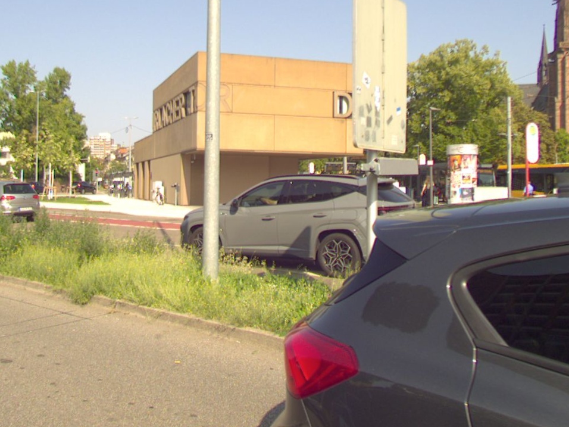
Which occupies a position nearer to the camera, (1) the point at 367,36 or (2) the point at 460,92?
(1) the point at 367,36

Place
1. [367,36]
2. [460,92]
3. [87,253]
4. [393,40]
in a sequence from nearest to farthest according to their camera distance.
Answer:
[367,36], [393,40], [87,253], [460,92]

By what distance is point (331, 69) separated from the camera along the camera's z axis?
102 ft

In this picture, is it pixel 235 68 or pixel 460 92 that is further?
pixel 460 92

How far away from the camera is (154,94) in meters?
39.1

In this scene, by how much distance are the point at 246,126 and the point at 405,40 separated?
76.0 ft

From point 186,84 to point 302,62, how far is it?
610cm

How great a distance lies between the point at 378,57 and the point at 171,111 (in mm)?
29710

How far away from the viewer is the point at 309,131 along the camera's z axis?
30.6 meters

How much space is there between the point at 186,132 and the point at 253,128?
3.60 metres

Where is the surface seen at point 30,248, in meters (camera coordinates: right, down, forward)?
(-3.72, 0.51, 8.43)

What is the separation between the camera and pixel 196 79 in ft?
92.9

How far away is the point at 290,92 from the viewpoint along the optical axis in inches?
1186

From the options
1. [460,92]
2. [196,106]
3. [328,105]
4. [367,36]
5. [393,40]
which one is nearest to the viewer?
[367,36]

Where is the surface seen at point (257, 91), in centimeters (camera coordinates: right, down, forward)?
(-136, -595, 2944)

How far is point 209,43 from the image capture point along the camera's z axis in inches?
285

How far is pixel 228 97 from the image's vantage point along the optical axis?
28884mm

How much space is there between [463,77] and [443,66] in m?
4.69

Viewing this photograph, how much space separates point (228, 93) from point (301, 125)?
4.17 metres

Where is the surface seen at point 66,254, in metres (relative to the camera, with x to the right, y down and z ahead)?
(-2.89, 0.54, 7.70)

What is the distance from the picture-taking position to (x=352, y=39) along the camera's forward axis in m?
5.55

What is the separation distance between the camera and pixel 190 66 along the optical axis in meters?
29.6

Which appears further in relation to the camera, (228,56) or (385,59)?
(228,56)
